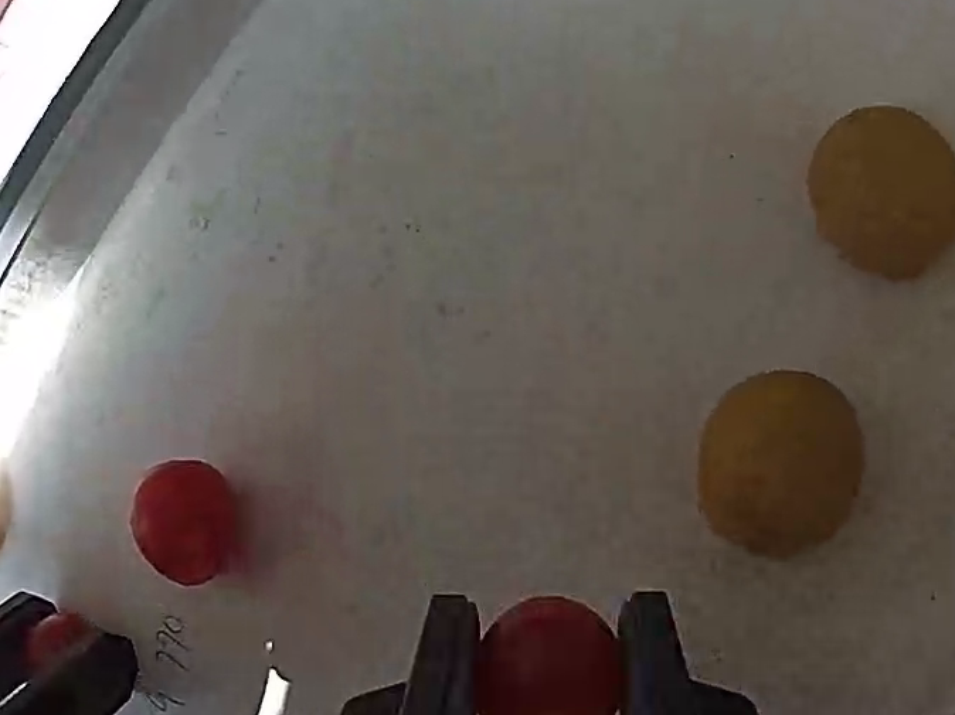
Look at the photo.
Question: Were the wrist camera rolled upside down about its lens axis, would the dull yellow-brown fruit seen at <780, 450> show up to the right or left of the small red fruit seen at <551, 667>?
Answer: left

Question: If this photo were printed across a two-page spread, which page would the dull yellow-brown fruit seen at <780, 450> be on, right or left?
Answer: right

